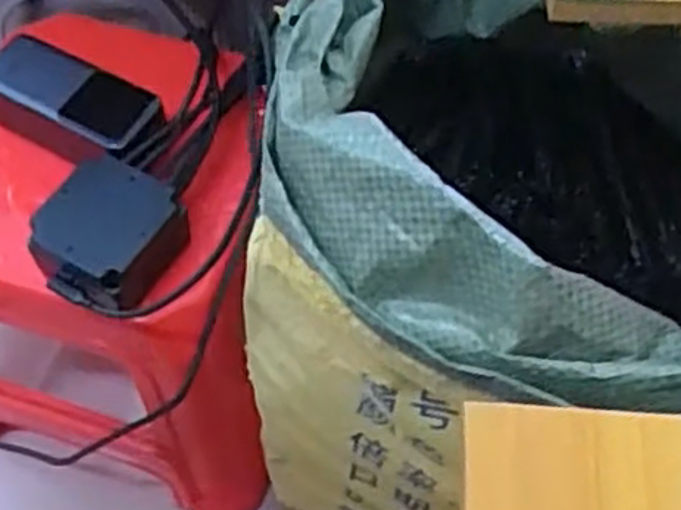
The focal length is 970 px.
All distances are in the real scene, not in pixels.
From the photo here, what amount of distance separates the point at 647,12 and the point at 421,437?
286 mm

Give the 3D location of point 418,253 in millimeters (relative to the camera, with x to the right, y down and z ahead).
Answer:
(37, -1, 464)

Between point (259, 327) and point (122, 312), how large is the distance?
96 mm

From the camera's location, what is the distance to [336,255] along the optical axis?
0.49m

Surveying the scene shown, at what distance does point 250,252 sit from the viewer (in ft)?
2.07

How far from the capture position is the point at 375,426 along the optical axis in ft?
2.06

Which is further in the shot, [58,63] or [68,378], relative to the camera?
[68,378]

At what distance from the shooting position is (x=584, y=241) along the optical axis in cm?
58.3

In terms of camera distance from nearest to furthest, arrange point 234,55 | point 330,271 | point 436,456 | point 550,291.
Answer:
point 550,291, point 330,271, point 436,456, point 234,55

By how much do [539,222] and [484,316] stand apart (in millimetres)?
141

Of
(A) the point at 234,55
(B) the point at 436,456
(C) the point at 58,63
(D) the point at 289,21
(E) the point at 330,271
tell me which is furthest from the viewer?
(A) the point at 234,55

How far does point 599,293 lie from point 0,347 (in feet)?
2.04

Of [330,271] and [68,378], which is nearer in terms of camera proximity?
[330,271]

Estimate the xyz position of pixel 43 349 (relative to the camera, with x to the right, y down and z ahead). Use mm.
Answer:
(-276, 87, 886)

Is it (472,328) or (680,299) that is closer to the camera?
(472,328)

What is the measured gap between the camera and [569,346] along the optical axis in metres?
0.45

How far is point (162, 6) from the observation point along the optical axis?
31.32 inches

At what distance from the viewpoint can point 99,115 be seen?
2.141 ft

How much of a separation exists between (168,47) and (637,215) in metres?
0.37

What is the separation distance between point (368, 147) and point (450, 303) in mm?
85

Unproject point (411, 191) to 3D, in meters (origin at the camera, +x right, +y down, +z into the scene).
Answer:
(0.033, -0.030, 0.454)

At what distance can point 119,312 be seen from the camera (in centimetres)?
58.9

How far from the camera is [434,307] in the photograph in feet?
1.56
